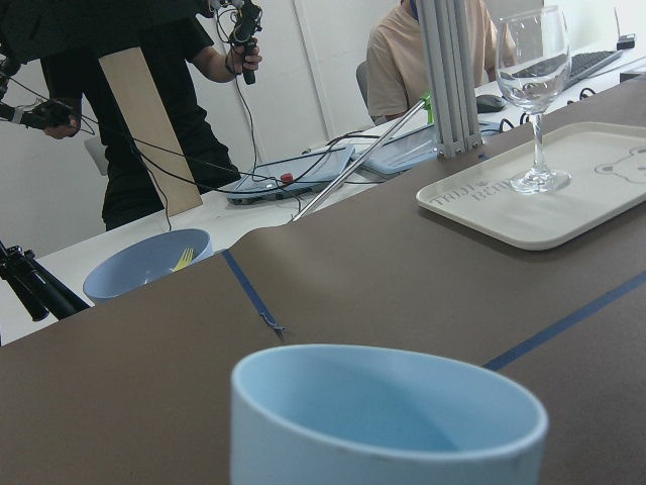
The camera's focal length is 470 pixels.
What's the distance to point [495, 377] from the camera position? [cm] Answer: 17.4 cm
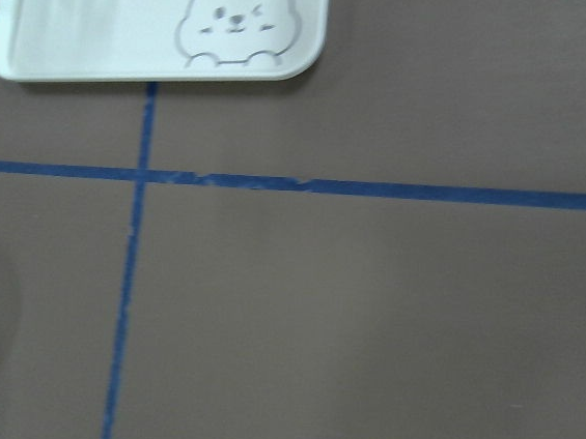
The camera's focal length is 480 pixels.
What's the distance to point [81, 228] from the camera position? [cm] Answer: 39.3 cm
